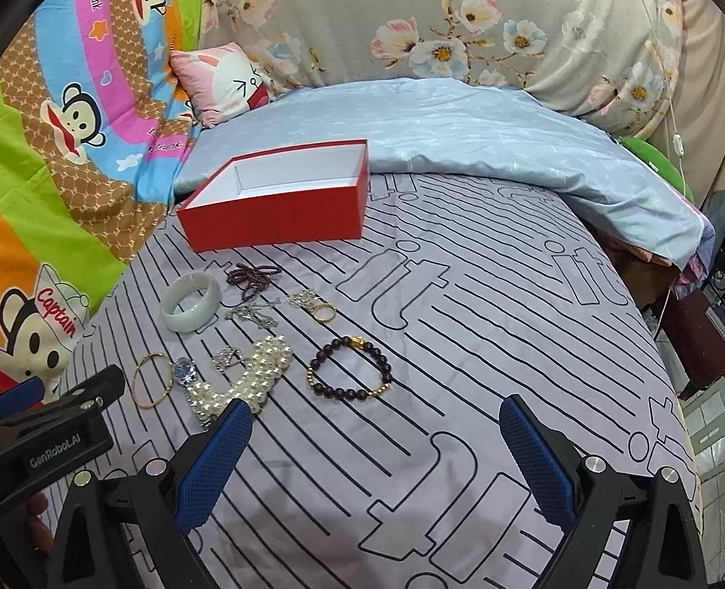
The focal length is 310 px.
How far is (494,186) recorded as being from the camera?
0.42m

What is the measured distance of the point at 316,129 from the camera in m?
0.59

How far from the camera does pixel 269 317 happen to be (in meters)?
0.27

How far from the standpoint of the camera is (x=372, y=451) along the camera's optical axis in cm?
18.1

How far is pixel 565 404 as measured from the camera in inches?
7.15

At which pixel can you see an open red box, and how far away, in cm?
(275, 215), 32.3 cm

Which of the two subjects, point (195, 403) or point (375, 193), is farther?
point (375, 193)

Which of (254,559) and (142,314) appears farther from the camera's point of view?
(142,314)

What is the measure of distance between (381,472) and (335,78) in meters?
1.27

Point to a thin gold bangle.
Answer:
(152, 386)

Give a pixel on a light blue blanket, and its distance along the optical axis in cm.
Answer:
(450, 130), 55.0 cm

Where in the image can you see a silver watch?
(186, 374)

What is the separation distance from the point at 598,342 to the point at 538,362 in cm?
7.2

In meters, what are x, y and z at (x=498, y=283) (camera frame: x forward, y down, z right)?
(0.274, -0.012, 0.129)

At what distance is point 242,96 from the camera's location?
0.86 meters

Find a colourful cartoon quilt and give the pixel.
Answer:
(37,180)

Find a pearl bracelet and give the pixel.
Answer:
[251,379]

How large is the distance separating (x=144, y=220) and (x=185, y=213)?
26.7 centimetres

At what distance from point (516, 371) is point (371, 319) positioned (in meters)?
0.13

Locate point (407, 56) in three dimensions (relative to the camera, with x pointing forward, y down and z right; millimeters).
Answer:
(893, -898, 155)

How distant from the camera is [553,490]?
0.192ft

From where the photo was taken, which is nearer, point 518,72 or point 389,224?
point 389,224

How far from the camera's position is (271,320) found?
0.27m
